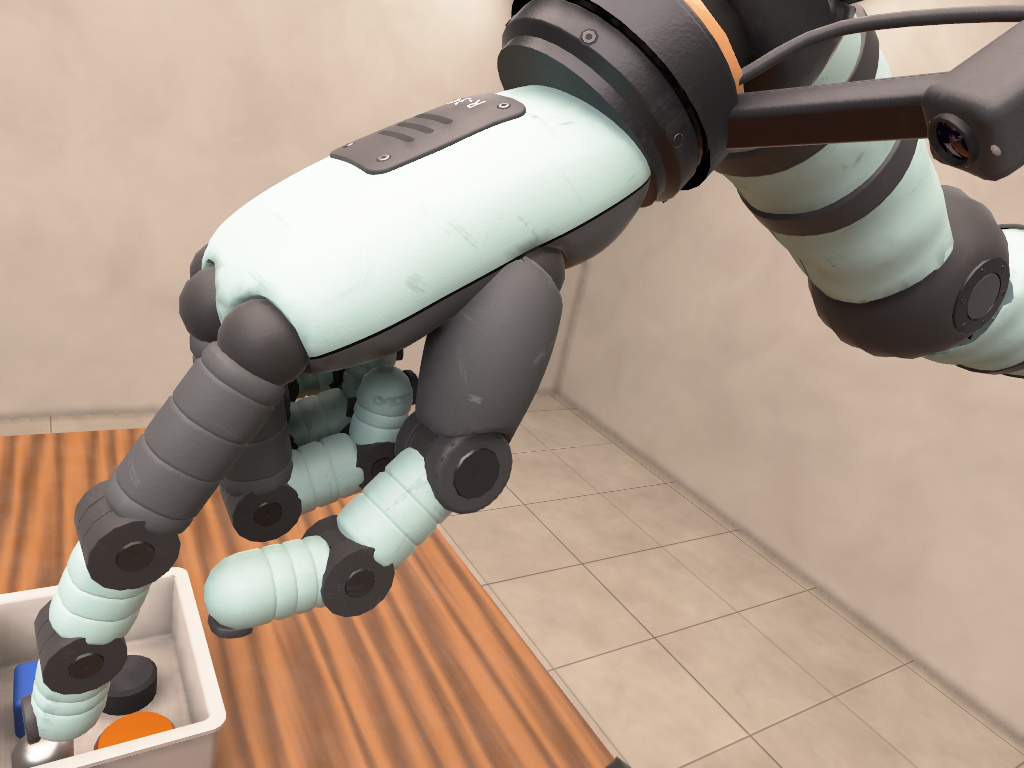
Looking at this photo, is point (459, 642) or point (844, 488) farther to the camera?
point (844, 488)

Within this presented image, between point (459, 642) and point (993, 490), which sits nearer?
point (459, 642)

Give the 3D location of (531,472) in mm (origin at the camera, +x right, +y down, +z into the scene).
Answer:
(86, 393, 3167)

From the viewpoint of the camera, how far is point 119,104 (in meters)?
2.498

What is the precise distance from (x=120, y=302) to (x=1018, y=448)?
315.1cm

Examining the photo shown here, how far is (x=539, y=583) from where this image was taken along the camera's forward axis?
243.4 cm

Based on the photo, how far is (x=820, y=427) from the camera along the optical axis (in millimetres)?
2725

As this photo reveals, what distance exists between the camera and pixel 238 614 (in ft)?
0.466

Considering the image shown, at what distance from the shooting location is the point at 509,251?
14.8 cm

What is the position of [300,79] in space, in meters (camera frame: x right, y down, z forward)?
(-0.819, -1.179, 2.763)

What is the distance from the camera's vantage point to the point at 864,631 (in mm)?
2554

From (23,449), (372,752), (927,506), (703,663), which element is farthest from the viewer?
(927,506)

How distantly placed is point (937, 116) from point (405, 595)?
0.917m

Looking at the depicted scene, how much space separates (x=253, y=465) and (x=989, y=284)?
37.1cm

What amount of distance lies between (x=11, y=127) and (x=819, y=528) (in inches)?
125.75

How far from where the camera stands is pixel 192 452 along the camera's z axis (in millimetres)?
130

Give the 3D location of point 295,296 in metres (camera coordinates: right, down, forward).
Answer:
(-0.040, -0.016, 0.131)

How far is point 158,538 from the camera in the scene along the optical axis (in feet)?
0.437

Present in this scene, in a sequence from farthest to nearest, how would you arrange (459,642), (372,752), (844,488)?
(844,488) → (459,642) → (372,752)

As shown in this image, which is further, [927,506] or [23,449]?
[927,506]

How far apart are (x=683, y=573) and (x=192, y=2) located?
2693 mm

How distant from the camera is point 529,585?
2413 mm

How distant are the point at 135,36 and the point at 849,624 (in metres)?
3.244
